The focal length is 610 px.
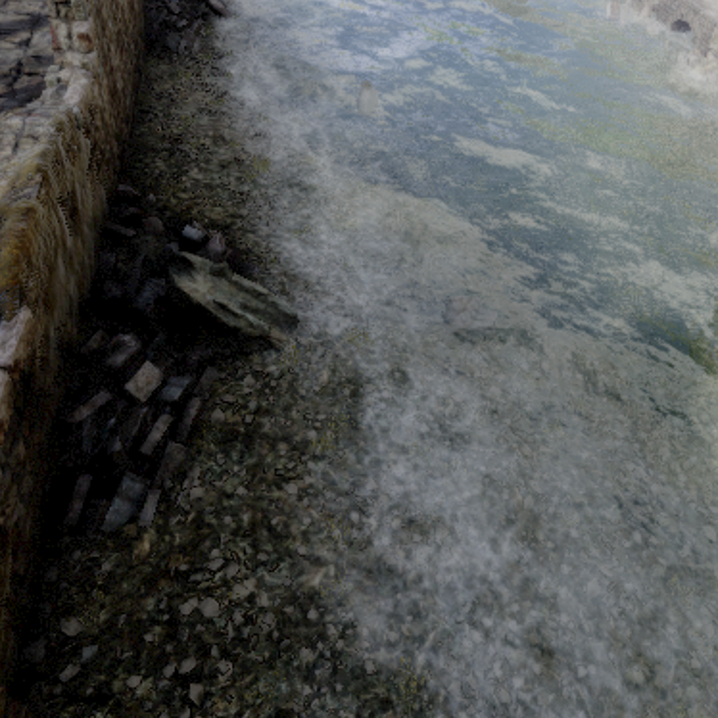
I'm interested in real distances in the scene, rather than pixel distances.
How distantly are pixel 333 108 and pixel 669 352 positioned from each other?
12.8 m

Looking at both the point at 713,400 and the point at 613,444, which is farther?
the point at 713,400

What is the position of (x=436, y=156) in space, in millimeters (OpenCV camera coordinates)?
(2412, -6289, 18101)

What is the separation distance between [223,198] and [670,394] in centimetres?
1083

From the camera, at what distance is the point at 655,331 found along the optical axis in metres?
13.5

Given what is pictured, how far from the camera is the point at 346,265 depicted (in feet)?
45.1

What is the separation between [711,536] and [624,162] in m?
13.1

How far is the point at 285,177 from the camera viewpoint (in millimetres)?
15742

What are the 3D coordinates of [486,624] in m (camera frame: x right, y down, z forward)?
(1.82, 3.56, 8.89)

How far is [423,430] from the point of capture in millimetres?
11018

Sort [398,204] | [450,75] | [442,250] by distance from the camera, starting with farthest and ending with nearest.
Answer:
[450,75] > [398,204] > [442,250]

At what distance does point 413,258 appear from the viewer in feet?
47.5

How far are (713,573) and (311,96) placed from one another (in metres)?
17.2

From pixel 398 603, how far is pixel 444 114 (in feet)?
53.8

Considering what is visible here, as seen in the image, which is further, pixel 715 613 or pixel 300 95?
pixel 300 95

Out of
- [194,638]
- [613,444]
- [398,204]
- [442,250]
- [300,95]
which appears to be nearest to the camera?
[194,638]

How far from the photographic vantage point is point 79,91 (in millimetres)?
9916

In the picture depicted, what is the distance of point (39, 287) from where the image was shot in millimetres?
8086

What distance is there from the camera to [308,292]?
12.8m

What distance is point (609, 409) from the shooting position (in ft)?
38.9

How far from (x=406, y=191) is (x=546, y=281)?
15.7ft

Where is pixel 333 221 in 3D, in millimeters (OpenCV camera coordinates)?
(-580, -3408, 14866)

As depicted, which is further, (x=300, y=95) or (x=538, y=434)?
(x=300, y=95)
